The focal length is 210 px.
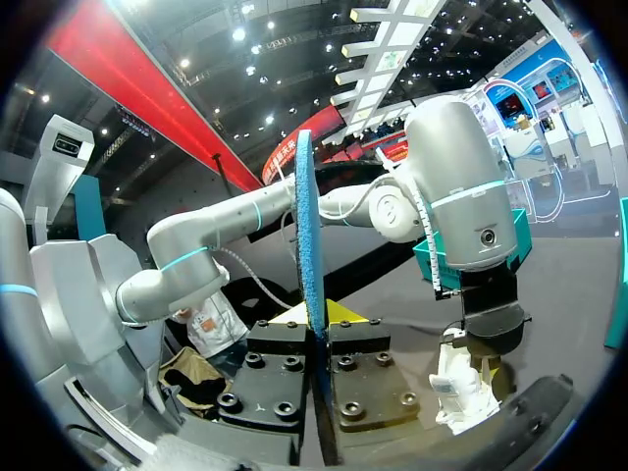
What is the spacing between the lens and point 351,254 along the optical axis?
8.795ft

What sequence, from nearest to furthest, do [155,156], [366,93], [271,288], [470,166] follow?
[470,166] < [271,288] < [155,156] < [366,93]

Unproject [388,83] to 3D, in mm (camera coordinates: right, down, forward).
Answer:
(2529, -5031, 5761)

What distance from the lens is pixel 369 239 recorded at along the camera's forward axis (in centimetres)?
270.4

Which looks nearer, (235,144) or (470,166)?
(470,166)

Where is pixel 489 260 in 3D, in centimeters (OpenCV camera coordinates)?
(16.6, 3.2, 14.7)

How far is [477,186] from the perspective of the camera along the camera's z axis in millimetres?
151

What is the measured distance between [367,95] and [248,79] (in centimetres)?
416.5

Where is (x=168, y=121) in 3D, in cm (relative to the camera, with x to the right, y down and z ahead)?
(-365.9, -261.0, 368.7)

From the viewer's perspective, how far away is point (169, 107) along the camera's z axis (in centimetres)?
346.9

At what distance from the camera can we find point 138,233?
4.661 meters

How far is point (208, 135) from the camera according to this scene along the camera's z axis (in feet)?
16.340

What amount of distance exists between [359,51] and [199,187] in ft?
20.956

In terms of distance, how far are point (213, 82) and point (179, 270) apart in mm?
5519

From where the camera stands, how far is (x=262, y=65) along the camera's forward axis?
156.03 inches

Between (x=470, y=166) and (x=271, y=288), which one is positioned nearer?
(x=470, y=166)

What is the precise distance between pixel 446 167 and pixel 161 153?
6.651 metres

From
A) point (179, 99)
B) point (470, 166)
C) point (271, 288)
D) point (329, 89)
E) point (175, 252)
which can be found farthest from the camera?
point (329, 89)

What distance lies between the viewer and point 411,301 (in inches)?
25.46

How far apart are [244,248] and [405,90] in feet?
25.397

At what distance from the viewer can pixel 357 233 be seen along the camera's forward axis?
2.688 meters

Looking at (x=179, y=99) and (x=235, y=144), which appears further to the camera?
(x=235, y=144)

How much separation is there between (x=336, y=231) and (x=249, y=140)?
5312 mm
